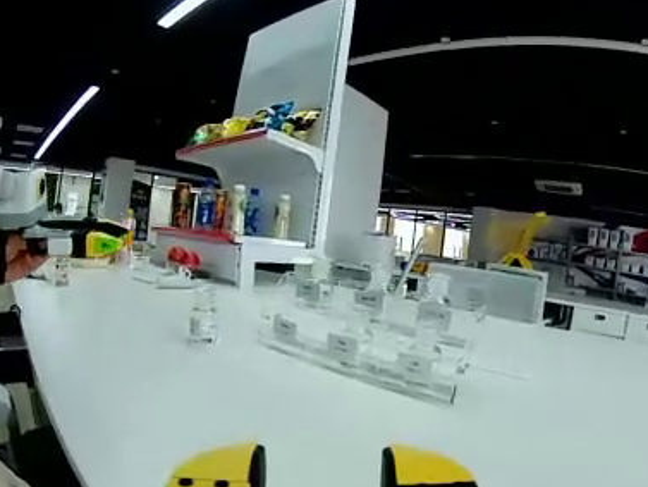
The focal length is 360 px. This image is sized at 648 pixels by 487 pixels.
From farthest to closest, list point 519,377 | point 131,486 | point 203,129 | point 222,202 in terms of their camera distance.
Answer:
point 203,129, point 222,202, point 519,377, point 131,486

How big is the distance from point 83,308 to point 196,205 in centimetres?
80.2

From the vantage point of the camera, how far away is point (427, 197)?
5.903 meters

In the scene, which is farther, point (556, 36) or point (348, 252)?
point (348, 252)

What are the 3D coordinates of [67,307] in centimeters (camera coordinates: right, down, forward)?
(-52.2, 11.8, 59.6)

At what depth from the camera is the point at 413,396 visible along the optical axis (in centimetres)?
42.3

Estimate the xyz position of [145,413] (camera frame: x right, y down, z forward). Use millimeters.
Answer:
(-175, 162, 293)

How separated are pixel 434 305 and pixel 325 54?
52.10 inches

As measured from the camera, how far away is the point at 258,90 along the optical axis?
5.649 feet

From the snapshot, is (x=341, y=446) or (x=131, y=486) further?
(x=341, y=446)

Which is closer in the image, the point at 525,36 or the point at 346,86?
the point at 525,36

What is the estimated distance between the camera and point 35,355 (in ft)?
1.136

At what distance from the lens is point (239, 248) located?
45.01 inches

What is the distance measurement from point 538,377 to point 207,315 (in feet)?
1.852

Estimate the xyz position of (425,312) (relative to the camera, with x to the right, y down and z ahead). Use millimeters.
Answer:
(142, 95, 487)

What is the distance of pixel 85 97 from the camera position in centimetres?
387.6

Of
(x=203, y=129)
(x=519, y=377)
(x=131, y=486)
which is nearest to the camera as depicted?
(x=131, y=486)

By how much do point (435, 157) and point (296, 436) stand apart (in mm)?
5780

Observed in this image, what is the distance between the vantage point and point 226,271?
1.180 m

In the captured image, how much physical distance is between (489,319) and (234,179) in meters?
1.258

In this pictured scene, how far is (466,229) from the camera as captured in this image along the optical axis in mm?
5488

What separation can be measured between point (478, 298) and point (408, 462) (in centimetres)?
125.0

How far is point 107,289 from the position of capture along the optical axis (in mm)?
824
